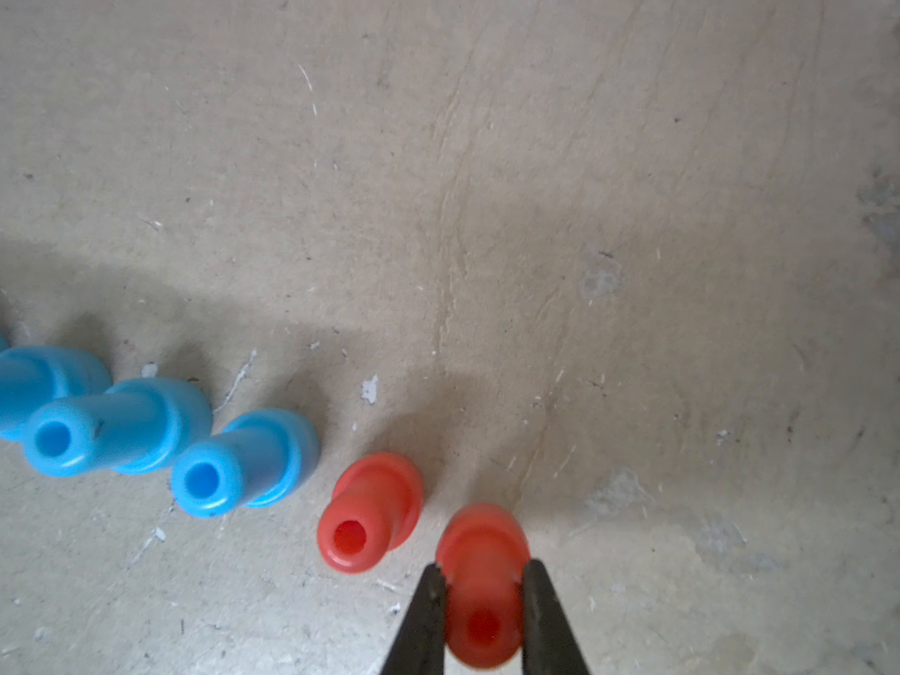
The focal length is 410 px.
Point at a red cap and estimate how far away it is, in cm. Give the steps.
Pixel: (369, 519)
Opposite edges: (345, 572), (398, 454)
Apparent size = sqrt((398 - 345)**2 + (572 - 454)**2) = 129 px
Real size ~ 3.3 cm
Distance = focal length * real size / apparent size = 410 * 3.3 / 129 = 10.5 cm
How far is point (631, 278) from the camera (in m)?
0.14
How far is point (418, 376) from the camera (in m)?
0.14
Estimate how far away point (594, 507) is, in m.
0.14
